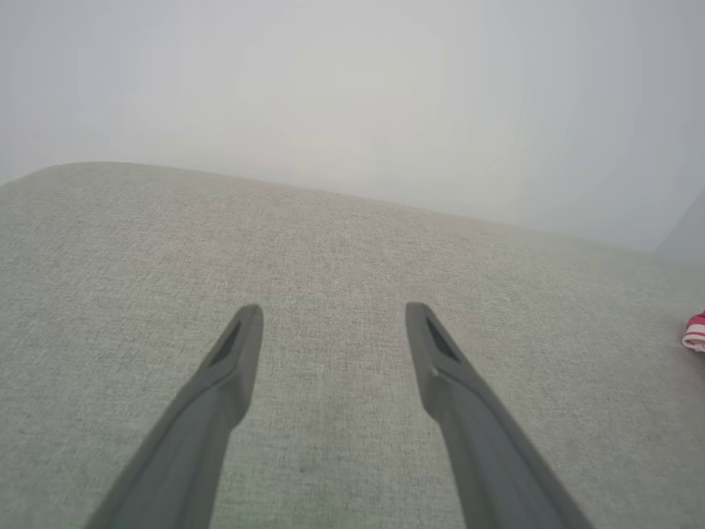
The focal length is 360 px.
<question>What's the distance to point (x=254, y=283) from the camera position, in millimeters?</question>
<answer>Approx. 248 mm</answer>
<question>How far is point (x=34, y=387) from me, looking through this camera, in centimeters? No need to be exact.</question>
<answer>Approx. 17 cm</answer>
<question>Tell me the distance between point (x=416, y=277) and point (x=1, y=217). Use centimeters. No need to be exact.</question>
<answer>Approx. 34 cm</answer>
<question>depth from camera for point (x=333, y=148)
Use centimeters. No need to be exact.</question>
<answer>Approx. 57 cm</answer>
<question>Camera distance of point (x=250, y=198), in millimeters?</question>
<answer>Approx. 361 mm</answer>
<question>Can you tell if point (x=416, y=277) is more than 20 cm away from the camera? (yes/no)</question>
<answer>Yes</answer>
